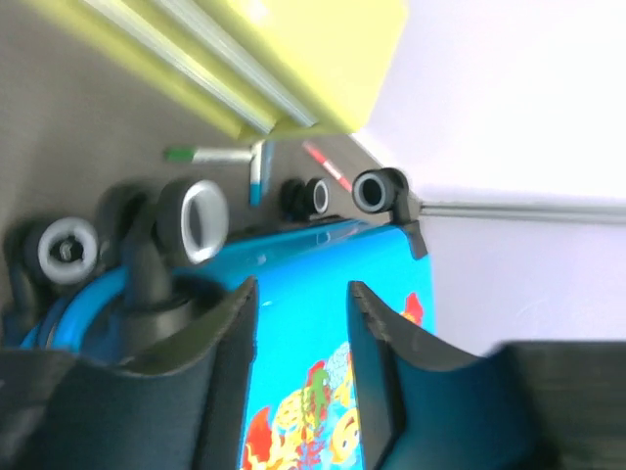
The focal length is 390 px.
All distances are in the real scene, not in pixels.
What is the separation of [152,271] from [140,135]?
9.40 inches

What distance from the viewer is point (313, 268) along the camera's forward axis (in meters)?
0.296

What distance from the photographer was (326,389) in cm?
30.1

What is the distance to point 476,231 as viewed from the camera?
2.877ft

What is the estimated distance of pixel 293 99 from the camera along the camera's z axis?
1.144ft

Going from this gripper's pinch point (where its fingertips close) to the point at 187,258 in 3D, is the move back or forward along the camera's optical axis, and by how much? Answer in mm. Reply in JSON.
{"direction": "forward", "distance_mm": 61}

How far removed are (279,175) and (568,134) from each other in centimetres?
42.1

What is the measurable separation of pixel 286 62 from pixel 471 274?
2.340ft

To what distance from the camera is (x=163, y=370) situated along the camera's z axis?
62mm

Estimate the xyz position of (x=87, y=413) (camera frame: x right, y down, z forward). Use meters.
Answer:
(-0.022, 0.017, 0.037)

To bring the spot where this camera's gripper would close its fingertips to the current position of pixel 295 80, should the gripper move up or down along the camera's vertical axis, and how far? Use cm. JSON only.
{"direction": "up", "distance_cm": 14.5}

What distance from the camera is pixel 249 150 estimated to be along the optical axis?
500 mm

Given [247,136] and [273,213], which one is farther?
[273,213]

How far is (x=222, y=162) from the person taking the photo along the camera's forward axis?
0.472 m

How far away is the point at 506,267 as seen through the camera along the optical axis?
819 millimetres

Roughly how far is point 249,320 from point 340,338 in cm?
20.8

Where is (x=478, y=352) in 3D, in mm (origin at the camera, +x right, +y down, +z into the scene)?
(348, 242, 806)

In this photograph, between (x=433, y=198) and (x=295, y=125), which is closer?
(x=295, y=125)

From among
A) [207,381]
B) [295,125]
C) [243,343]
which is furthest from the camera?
[295,125]

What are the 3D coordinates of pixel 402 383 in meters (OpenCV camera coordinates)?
(0.014, 0.024, 0.062)

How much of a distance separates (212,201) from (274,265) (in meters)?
0.071

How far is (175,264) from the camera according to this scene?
0.702 ft

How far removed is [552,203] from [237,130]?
0.662 m

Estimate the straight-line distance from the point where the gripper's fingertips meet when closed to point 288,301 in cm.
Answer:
12.2

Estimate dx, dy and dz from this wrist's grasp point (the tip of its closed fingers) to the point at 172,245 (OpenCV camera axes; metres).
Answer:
(-0.073, -0.014, 0.058)

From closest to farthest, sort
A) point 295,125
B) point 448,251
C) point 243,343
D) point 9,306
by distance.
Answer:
point 243,343 → point 9,306 → point 295,125 → point 448,251

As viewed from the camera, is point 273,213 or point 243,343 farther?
point 273,213
